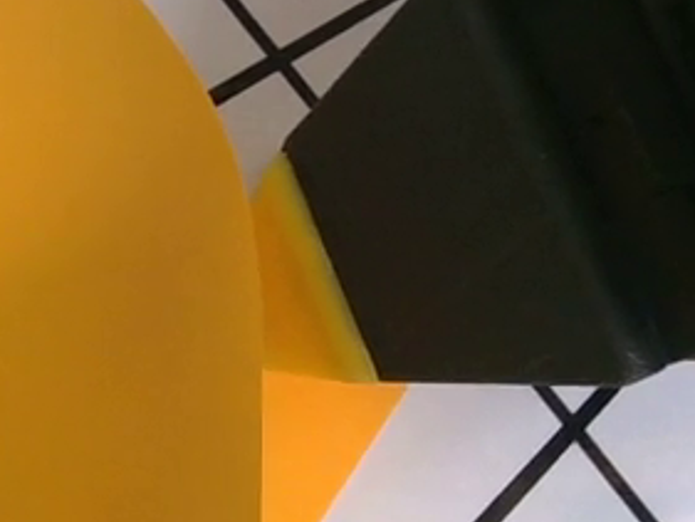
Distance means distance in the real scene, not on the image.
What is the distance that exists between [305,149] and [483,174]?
0.083ft

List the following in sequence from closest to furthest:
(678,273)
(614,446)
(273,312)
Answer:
(678,273)
(273,312)
(614,446)

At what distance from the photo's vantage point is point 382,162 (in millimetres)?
130

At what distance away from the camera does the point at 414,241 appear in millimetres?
128

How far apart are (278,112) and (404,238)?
0.283ft

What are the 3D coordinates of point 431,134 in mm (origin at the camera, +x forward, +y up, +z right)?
(127, 16, 10)

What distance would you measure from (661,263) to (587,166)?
0.048ft

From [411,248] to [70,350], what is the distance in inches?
2.72

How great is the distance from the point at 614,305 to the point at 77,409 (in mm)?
90

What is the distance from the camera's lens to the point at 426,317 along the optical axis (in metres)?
0.128

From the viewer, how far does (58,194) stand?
174 mm

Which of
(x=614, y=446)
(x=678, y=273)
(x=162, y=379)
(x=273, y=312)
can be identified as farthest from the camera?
(x=614, y=446)

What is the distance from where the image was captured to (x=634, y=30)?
12.5cm

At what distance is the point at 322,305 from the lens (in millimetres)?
134

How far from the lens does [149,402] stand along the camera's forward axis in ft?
0.546

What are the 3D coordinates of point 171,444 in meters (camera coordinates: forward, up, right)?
(0.165, -0.031, -0.030)

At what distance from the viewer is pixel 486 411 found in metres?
0.203

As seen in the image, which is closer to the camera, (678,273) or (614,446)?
(678,273)

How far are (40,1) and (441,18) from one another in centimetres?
9.5

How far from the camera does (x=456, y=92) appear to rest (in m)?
0.125

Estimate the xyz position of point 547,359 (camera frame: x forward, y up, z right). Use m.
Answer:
(0.121, -0.012, 0.024)

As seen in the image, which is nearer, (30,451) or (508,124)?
(508,124)

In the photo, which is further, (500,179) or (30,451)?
(30,451)
